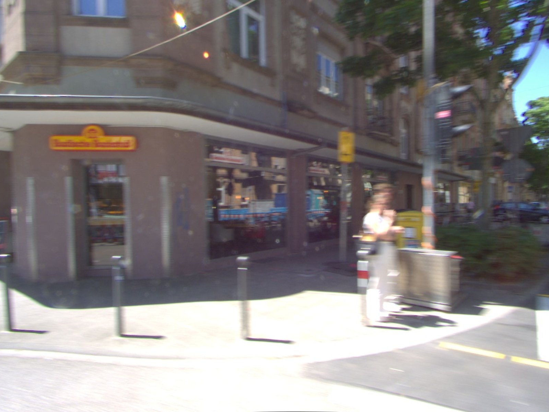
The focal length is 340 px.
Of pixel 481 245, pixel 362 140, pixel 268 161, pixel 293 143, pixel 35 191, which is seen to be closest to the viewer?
pixel 481 245

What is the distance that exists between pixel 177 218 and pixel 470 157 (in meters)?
8.00

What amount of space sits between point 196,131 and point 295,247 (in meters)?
5.01

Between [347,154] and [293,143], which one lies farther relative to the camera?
[347,154]

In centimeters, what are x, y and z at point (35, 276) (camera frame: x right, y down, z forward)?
(-472, 135, 694)

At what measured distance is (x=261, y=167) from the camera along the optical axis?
404 inches

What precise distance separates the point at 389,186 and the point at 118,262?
13.7 metres

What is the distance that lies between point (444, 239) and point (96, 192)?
1484 centimetres

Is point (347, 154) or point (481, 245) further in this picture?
point (347, 154)

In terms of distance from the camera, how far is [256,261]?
28.1ft

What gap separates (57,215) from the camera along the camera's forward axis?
715cm

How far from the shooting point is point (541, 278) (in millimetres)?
6743

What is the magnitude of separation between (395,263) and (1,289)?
710 centimetres

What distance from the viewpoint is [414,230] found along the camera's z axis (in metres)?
8.32

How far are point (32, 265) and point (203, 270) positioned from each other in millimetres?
3283

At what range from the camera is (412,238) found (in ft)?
23.1

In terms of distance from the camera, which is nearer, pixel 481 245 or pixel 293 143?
pixel 481 245

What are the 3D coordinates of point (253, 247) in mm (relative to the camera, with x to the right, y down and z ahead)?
(-632, 1246, 10574)

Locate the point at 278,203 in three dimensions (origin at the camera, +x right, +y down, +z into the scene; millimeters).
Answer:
(125, -66, 10111)

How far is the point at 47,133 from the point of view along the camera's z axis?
6944 mm

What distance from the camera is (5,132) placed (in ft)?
23.1

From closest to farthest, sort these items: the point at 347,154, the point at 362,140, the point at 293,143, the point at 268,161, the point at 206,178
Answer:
1. the point at 293,143
2. the point at 268,161
3. the point at 347,154
4. the point at 362,140
5. the point at 206,178

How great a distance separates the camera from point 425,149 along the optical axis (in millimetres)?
5289
